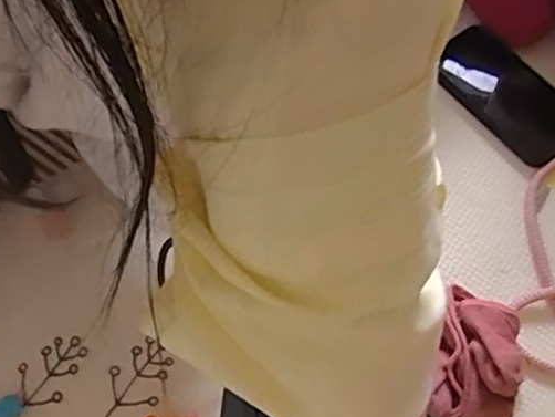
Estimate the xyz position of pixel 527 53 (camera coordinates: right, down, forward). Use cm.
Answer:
(23.4, -14.4, 58.2)

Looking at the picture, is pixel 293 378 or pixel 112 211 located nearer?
pixel 293 378

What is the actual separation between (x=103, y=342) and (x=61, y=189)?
0.472 ft

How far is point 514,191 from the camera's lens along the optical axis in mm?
547

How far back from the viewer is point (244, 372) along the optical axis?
229 mm

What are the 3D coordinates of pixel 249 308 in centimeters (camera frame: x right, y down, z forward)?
(-0.9, 3.3, 20.9)

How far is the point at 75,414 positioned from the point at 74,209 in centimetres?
17.3

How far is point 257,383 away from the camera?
22.9cm

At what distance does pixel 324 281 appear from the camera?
7.67 inches

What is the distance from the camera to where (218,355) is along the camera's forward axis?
0.758 feet

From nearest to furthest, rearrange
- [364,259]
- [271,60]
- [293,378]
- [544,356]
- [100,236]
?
[271,60], [364,259], [293,378], [544,356], [100,236]

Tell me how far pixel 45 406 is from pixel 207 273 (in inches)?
12.75

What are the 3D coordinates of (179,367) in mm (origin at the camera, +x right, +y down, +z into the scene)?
(-76, 124, 483)

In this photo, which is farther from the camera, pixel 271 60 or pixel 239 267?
pixel 239 267

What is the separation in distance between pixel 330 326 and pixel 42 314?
0.370 meters

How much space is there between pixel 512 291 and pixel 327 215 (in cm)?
37.5

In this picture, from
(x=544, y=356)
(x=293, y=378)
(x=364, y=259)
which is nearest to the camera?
(x=364, y=259)

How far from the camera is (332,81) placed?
0.535 ft

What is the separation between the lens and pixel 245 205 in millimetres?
189

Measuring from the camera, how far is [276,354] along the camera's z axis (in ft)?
0.701

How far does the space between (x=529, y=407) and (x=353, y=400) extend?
0.300m

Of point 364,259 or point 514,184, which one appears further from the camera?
point 514,184

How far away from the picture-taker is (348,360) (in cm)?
21.0
